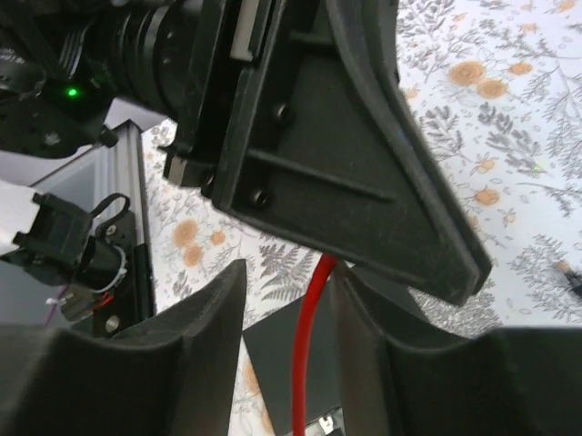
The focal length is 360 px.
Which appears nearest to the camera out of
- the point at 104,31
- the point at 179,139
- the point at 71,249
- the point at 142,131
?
the point at 179,139

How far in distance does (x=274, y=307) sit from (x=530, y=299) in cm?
23.3

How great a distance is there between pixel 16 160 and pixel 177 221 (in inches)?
15.68

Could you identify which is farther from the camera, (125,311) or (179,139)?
(125,311)

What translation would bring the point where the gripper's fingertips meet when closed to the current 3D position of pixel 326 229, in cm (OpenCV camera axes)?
(1.3, -1.7, -3.0)

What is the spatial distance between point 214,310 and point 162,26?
11.5 centimetres

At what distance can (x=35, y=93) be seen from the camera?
0.168 metres

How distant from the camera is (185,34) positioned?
0.439ft

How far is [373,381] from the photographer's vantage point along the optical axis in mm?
66

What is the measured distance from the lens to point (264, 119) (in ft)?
0.377

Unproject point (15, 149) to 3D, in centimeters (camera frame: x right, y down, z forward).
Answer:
(-15.6, -4.1, 20.0)

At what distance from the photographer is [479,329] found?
29.5 cm

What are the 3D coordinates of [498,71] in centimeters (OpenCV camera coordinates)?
(24.1, -17.5, 41.0)

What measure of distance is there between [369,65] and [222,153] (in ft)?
0.179

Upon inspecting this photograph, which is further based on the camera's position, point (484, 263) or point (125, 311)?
point (125, 311)

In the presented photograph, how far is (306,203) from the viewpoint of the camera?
122mm

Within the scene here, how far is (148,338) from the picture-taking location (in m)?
0.068

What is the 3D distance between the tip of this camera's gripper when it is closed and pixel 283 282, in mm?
241

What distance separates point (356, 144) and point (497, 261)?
0.267m

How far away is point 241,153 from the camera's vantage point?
115 millimetres

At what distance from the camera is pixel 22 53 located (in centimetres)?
16.5

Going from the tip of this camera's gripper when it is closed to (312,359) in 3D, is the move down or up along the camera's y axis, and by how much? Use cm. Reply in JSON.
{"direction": "down", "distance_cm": 10.1}

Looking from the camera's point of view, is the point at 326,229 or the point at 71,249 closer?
the point at 326,229

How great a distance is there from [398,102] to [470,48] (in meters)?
0.415

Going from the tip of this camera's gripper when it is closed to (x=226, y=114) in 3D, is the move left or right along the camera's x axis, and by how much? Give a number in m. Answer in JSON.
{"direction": "left", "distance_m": 0.021}

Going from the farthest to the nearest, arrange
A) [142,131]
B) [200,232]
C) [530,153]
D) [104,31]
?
1. [142,131]
2. [200,232]
3. [530,153]
4. [104,31]

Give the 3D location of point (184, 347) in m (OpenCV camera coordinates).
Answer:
(-0.019, 0.022, 0.063)
